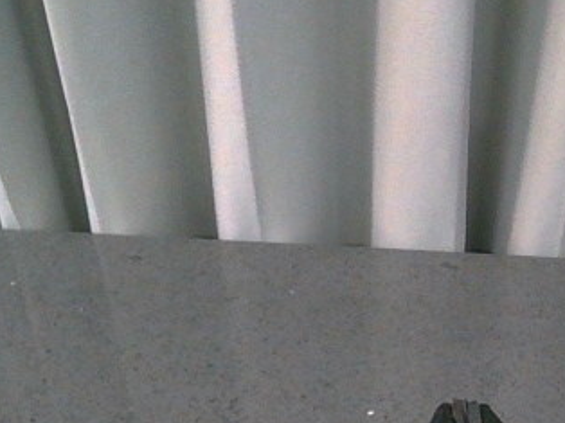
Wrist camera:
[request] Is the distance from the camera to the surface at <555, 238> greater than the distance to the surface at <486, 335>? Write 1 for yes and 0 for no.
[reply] 1
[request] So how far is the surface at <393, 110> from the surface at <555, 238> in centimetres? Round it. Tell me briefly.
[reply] That's roughly 19 cm.
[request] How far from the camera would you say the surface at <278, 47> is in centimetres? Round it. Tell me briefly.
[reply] It's 60 cm away.
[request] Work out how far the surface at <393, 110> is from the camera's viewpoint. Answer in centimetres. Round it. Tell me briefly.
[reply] 61 cm.
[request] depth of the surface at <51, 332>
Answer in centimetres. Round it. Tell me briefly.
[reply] The depth is 58 cm.
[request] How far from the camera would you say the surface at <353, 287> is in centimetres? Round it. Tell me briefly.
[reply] It's about 61 cm away.
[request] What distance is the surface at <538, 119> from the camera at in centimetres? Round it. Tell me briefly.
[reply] The camera is 59 cm from the surface at <538, 119>.
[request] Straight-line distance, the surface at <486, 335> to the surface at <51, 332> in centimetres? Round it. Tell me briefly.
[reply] Somewhere around 34 cm.
